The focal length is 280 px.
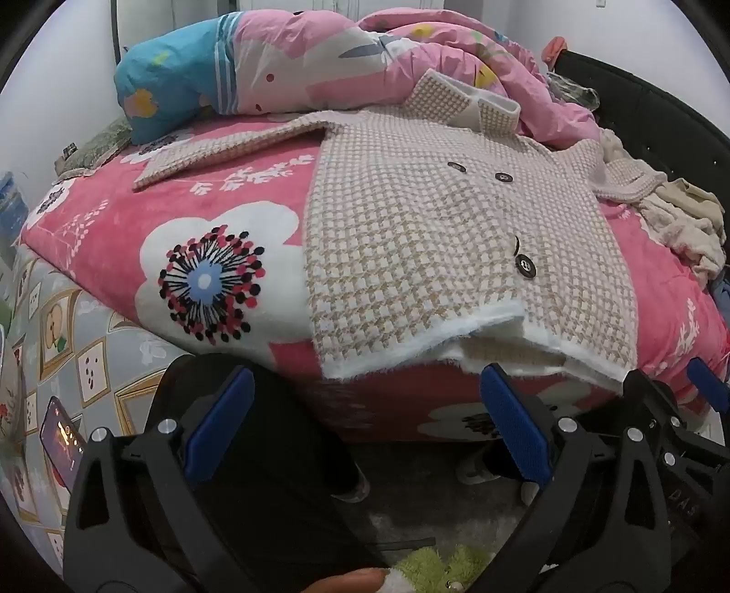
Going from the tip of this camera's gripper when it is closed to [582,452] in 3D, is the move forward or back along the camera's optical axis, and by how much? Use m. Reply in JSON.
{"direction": "back", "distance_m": 0.081}

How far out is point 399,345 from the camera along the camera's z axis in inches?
8.84

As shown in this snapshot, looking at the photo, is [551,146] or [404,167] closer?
[404,167]

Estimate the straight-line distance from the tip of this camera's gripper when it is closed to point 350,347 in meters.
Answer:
0.104

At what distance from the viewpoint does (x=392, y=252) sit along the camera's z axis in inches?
9.89

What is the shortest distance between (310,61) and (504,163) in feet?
1.507

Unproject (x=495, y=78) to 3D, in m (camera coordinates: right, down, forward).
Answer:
(0.308, -0.513, 0.480)

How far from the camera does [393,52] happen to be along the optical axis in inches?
17.95

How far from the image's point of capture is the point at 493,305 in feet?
0.688

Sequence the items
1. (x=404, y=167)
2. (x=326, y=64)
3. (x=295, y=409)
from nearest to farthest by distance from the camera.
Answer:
(x=295, y=409), (x=404, y=167), (x=326, y=64)

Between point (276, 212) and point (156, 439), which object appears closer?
point (156, 439)

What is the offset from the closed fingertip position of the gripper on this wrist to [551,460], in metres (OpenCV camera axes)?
(0.050, 0.010, -0.077)

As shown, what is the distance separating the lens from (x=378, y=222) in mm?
271

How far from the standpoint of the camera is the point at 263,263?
26.4 centimetres

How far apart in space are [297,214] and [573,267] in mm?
329

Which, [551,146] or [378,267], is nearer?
[378,267]

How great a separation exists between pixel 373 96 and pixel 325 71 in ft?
0.411

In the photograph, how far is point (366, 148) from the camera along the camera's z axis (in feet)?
1.281

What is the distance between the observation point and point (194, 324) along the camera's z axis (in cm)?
26.4

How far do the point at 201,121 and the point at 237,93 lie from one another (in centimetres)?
20.4

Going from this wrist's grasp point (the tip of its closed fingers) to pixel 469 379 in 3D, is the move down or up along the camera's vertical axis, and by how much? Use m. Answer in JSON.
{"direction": "down", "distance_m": 0.051}

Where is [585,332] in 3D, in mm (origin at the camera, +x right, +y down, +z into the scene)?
(224, 42, 223)

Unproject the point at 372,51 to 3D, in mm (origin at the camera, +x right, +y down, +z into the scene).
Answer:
(13, -518, 443)

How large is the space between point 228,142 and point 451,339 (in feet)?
1.484

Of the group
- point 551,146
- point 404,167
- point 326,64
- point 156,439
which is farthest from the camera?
point 551,146

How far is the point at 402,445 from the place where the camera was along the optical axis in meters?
0.639

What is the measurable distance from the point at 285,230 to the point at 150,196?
0.286 metres
